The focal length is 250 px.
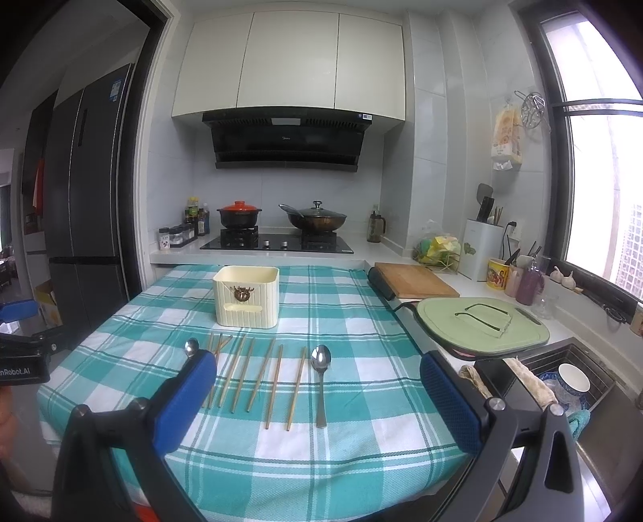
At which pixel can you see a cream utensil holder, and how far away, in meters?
[246,296], 0.562 meters

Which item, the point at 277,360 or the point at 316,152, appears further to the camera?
the point at 316,152

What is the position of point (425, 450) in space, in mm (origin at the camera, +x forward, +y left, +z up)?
(269, -157, -251)

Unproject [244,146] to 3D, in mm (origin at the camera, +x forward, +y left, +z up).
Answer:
(1227, 412, 752)

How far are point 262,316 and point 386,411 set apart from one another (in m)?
0.359

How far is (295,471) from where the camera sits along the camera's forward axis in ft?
0.815

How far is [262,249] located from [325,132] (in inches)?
29.20

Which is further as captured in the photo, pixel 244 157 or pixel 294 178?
pixel 294 178

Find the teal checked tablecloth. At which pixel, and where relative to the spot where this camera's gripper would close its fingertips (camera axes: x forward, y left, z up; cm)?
[362, 438], offset (17.6, -6.6, -20.1)

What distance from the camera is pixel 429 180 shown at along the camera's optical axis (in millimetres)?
1031

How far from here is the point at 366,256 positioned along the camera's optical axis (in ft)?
3.647

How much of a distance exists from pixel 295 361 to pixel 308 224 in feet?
2.698

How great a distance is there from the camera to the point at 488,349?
0.395m

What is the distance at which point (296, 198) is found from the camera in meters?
1.497

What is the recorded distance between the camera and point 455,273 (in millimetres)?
946

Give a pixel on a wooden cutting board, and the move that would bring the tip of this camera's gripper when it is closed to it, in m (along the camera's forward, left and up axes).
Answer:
[414, 280], offset (0.636, -0.317, 0.028)

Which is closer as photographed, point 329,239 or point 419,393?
point 419,393

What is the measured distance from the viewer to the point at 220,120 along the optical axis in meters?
0.999

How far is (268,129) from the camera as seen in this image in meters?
1.158

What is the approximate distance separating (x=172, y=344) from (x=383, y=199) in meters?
1.386

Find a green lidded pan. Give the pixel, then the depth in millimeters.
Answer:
[482, 325], 485 millimeters
